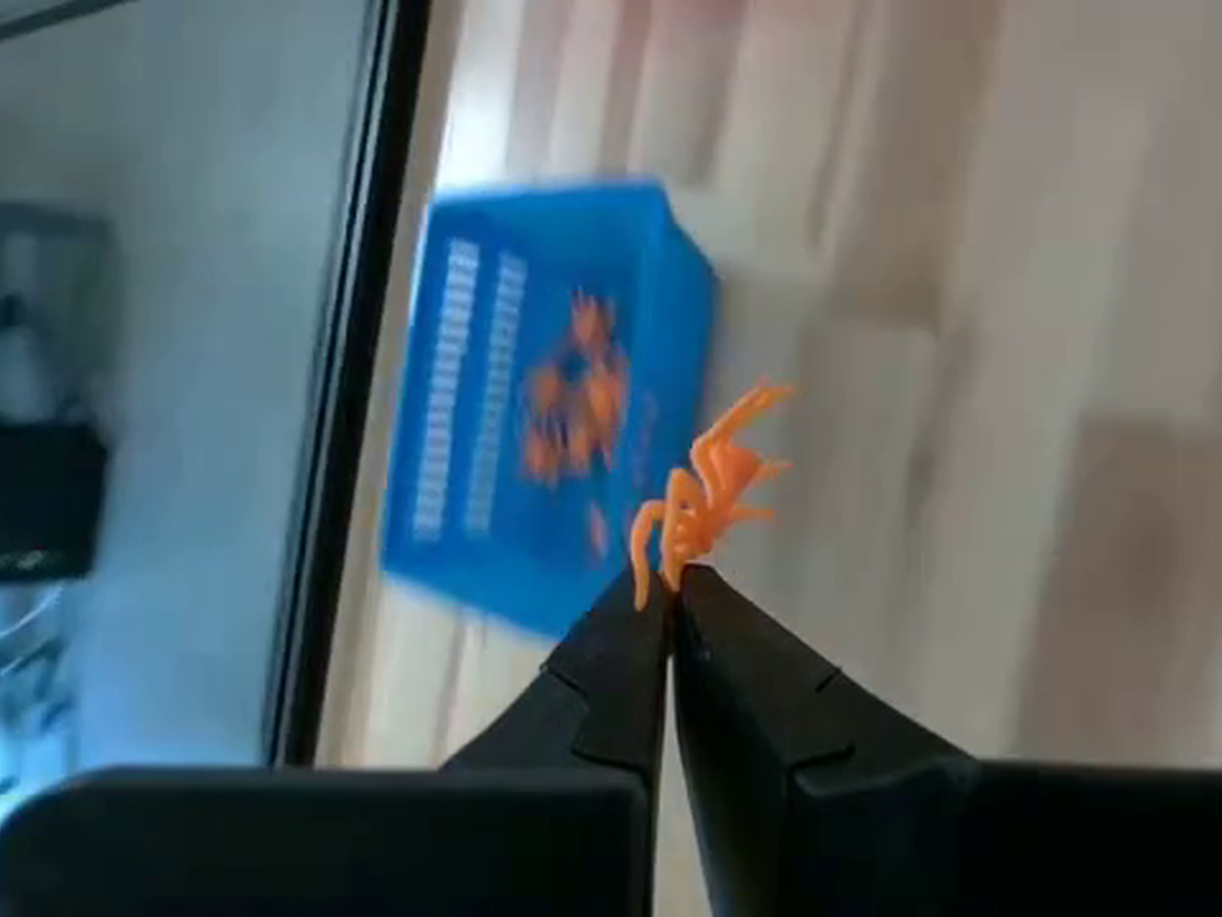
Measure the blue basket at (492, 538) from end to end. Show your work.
Real span ≈ 15.0 cm
Edge pixels: (519, 624), (579, 187)
Span in pixels = √((579 − 519)² + (624 − 187)²) = 441 px
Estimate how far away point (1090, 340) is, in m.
0.23
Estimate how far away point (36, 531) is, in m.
2.47
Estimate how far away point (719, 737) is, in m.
0.08
